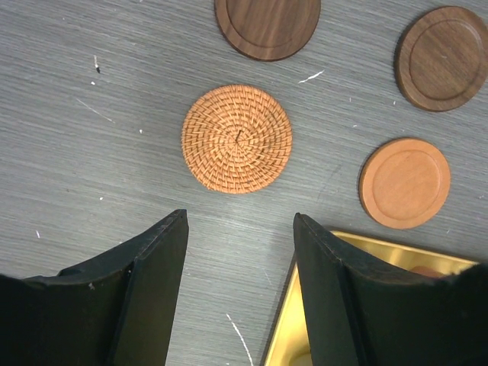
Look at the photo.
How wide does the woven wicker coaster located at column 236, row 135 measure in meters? 0.098 meters
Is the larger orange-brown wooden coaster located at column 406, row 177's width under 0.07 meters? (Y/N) N
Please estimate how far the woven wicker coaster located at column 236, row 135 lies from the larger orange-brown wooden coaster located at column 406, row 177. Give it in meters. 0.168 meters
